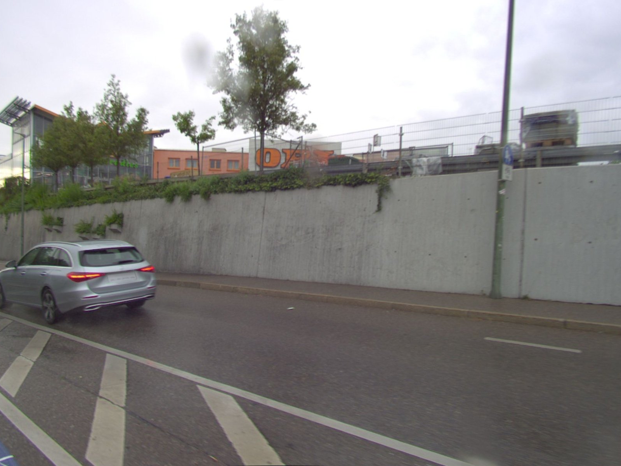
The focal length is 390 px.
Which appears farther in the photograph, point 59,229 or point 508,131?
point 59,229

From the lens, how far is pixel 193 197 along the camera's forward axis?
13588mm

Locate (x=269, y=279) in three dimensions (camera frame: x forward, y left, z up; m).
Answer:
(11.08, 1.19, -1.29)

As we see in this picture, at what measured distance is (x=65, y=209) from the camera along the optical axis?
20471mm

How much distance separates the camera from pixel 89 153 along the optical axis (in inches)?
903

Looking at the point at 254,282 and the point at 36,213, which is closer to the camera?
the point at 254,282

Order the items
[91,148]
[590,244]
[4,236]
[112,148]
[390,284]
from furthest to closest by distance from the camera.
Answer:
[4,236] > [91,148] > [112,148] > [390,284] > [590,244]

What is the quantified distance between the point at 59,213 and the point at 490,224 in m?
22.0

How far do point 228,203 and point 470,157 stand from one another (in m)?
7.22

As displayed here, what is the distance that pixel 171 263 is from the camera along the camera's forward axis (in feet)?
20.8

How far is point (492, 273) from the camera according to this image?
26.5 feet

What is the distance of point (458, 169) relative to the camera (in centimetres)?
865

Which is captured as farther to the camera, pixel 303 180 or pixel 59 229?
pixel 59 229

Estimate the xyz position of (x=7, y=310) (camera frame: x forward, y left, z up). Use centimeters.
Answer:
(779, 645, -160)

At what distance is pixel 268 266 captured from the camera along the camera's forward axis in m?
11.3

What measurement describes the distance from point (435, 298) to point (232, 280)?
209 inches

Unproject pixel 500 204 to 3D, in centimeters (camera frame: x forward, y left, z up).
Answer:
(812, -379, 55)

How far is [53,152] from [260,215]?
2203 cm

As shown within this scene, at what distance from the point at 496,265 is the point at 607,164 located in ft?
8.17

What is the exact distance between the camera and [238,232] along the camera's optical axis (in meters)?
12.2

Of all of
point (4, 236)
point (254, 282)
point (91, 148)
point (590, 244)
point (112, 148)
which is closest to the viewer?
point (590, 244)

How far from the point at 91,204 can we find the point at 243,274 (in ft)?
37.4

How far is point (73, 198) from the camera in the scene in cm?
2015
